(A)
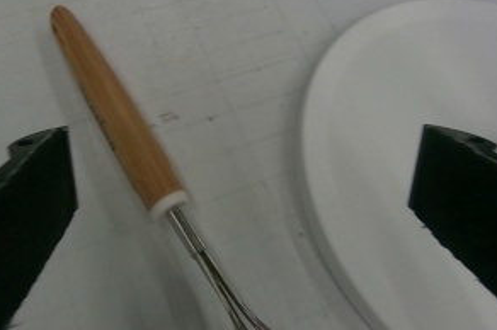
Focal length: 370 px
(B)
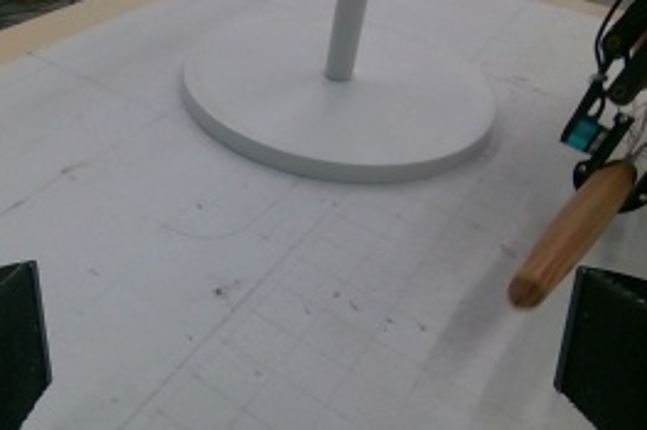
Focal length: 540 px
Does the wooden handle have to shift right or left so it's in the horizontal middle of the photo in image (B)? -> left
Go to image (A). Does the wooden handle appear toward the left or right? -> left
